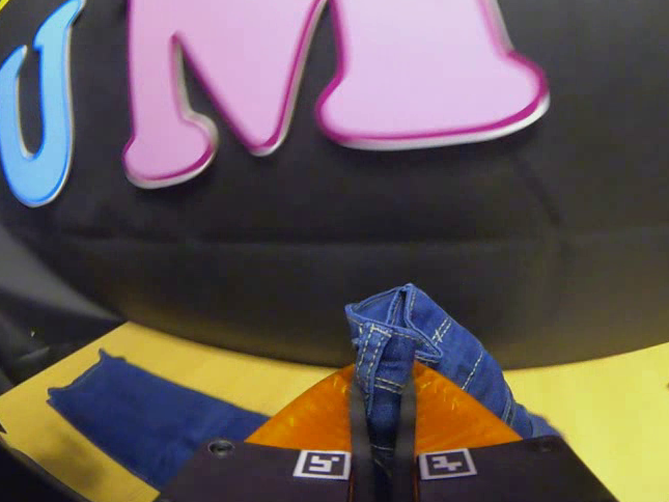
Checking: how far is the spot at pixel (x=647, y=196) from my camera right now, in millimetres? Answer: 159 millimetres or so.
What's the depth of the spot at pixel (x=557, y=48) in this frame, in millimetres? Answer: I'd estimate 130 millimetres.
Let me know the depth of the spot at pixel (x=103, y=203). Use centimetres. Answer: That's 32.5 centimetres.
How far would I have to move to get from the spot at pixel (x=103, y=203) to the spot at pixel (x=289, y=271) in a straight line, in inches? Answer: Around 10.0 inches, point to point.
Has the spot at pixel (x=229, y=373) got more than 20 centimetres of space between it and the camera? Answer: Yes.
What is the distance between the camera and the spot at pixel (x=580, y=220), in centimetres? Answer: It's about 19.0 centimetres away.
